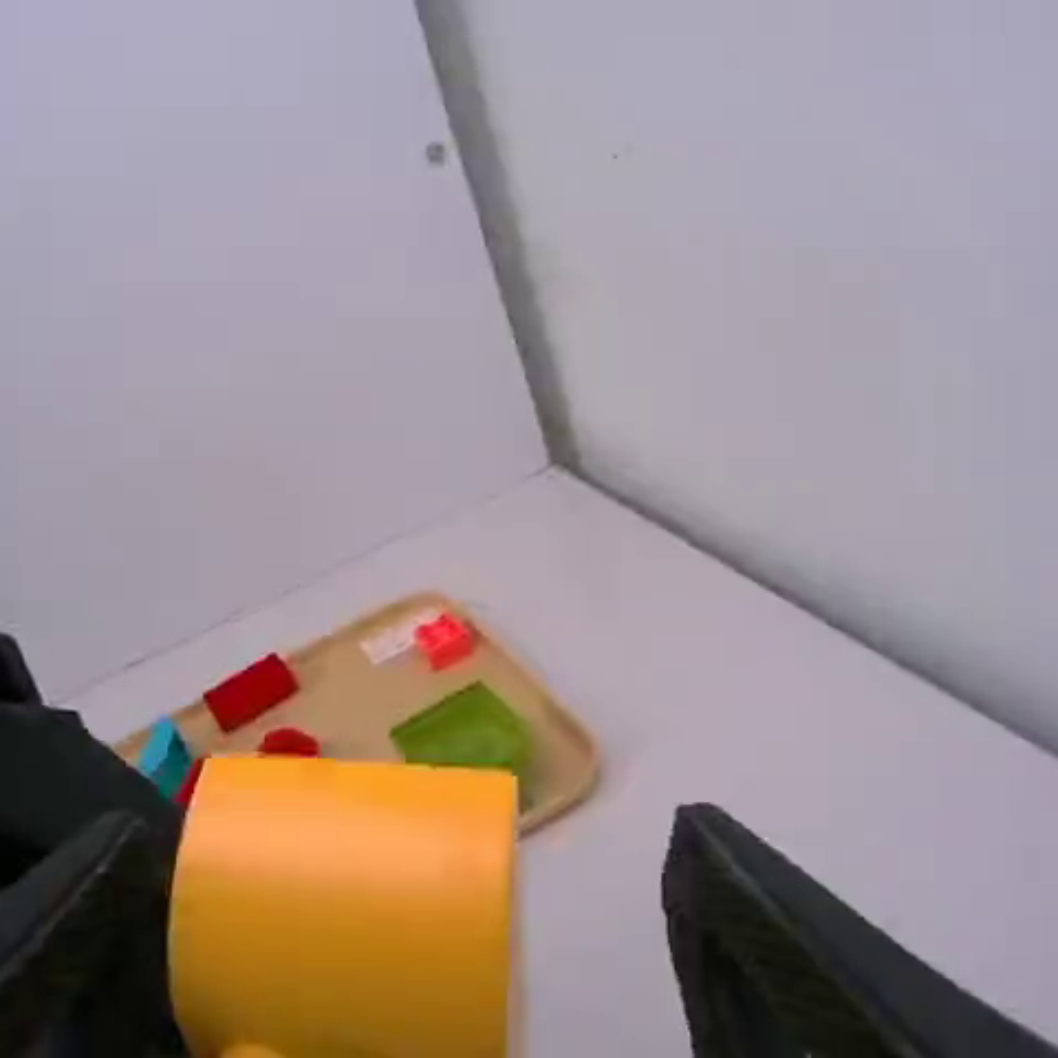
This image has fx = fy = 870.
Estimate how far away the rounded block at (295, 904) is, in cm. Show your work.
True span: about 3.3 cm
Endpoints: (170, 904), (512, 904)
Span in the image = 512 - 170 = 342 px
Depth = focal length * true span / span in the image = 870 * 3.3 / 342 = 8.4 cm
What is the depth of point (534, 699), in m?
0.55
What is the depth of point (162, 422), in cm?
72.3
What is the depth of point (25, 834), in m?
0.11
